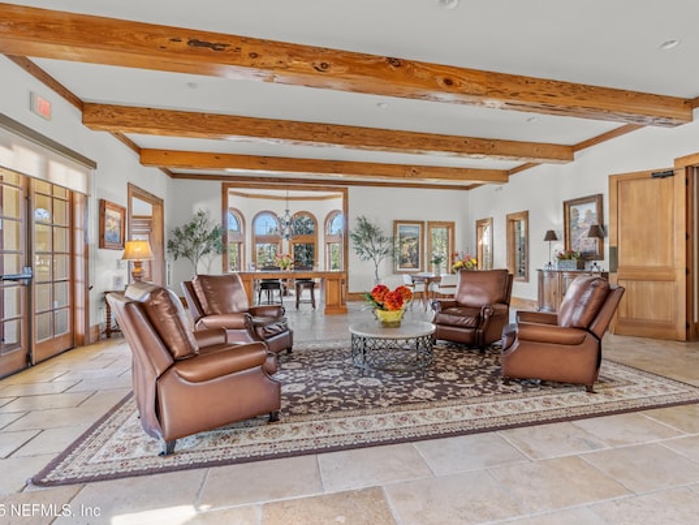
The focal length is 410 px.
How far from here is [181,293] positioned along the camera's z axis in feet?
30.3

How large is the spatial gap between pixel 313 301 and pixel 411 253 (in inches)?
122

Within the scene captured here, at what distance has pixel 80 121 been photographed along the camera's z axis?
497 cm

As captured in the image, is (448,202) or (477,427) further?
(448,202)

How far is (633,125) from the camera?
17.6ft

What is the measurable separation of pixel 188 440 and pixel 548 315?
325 cm

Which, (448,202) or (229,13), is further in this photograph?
(448,202)

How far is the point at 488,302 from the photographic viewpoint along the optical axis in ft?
16.0

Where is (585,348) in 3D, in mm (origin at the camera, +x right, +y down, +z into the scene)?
(1866, 678, 3101)

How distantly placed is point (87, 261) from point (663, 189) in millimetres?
7406

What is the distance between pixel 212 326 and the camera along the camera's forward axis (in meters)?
3.96

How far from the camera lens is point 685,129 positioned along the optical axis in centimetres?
478

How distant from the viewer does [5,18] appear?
298 cm

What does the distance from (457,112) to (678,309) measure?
381cm

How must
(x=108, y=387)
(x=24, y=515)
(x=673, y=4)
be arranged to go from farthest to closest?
(x=108, y=387) → (x=673, y=4) → (x=24, y=515)

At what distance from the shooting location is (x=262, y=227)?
14444 mm

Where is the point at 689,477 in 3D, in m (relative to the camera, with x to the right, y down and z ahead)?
(1.70, 1.07, 1.93)

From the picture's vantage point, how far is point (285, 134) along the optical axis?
559 cm

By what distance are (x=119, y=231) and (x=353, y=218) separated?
521 centimetres

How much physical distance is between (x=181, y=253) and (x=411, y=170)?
5296mm

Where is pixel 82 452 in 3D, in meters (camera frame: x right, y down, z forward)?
(-1.51, 1.08, 2.42)

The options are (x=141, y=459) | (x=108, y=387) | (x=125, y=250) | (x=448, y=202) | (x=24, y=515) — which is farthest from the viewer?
(x=448, y=202)

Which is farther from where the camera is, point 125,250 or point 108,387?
point 125,250
